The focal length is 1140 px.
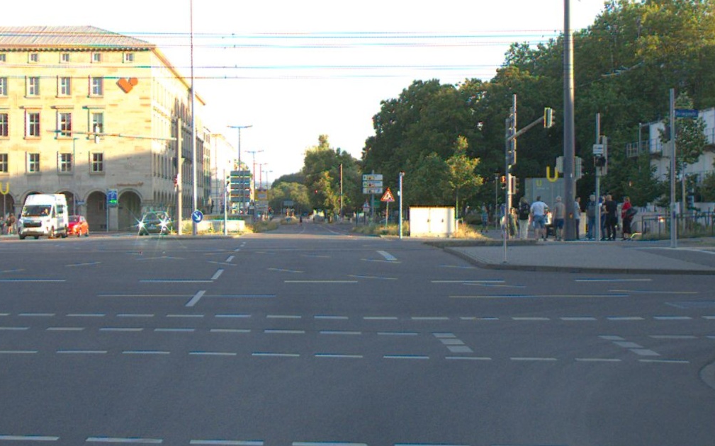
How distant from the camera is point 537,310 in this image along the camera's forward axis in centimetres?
1739

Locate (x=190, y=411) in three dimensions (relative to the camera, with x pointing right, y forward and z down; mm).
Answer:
(-1298, 8841, 1394)

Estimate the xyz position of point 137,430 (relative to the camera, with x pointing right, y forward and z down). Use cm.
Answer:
(-153, 796, 139)

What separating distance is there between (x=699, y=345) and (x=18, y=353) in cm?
783

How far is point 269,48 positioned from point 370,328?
24.8 metres

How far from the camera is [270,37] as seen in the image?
36.0 m

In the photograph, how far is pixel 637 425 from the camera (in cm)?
865

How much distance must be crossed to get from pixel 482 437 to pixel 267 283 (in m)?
14.4

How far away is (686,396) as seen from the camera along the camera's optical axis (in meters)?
10.2

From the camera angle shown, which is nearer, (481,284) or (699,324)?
(699,324)

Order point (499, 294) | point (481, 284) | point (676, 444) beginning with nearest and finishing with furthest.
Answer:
point (676, 444)
point (499, 294)
point (481, 284)

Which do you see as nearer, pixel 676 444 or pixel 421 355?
pixel 676 444

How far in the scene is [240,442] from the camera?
7.72 metres

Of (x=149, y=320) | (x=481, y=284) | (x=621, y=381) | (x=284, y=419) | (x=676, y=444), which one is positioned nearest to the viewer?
(x=676, y=444)

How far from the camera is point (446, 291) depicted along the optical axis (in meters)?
20.5

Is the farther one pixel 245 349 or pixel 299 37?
pixel 299 37

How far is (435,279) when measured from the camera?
23.0 meters

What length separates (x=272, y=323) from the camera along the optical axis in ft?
50.1

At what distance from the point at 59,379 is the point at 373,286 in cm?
1176

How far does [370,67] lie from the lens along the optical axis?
36202mm

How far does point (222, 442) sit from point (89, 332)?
6.82 metres

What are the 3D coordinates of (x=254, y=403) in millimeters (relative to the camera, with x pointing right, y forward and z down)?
(-826, 9162, 1376)

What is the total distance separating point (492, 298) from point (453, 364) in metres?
7.41
